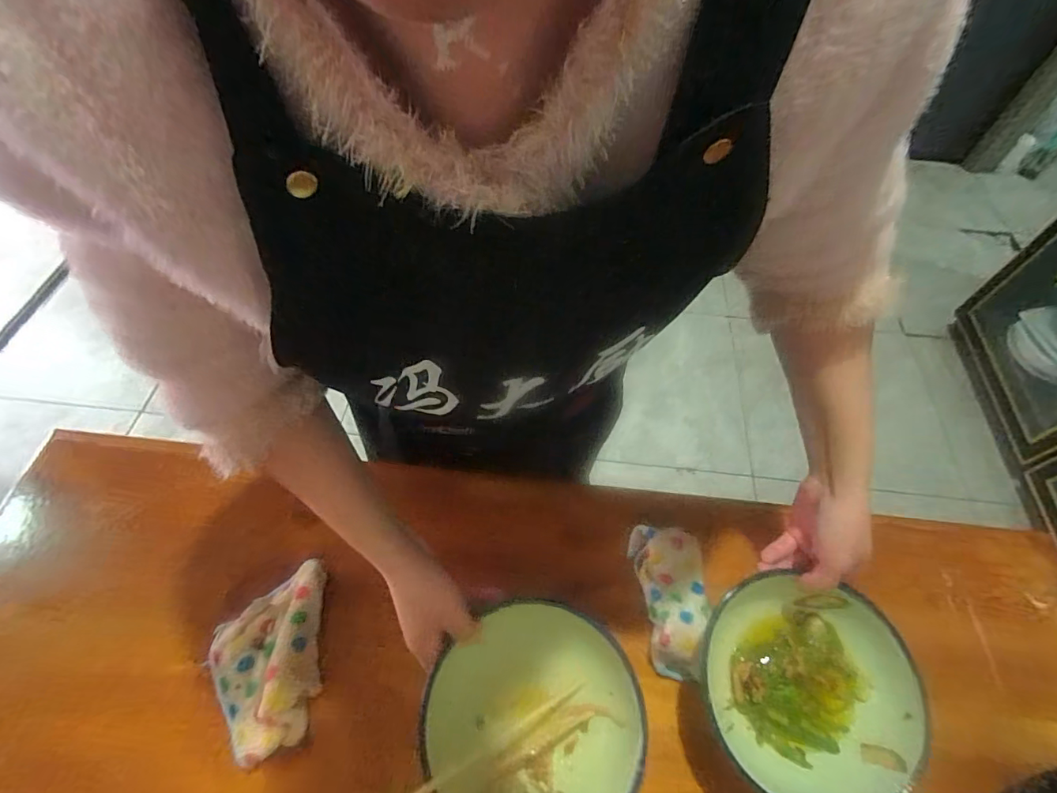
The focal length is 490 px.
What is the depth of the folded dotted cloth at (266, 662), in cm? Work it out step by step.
Edges: (315, 558), (242, 767)
Real size ≈ 20.6 cm
Size in the image = √((315 - 242)² + (767 - 558)²) = 221 px
Depth = focal length · real size / size in the image = 490 · 20.6 / 221 = 45.7 cm
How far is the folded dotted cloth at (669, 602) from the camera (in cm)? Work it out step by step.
Edges: (659, 527), (685, 680)
Real size ≈ 15.4 cm
Size in the image = √((685 - 659)² + (680 - 527)²) = 155 px
Depth = focal length · real size / size in the image = 490 · 15.4 / 155 = 48.7 cm
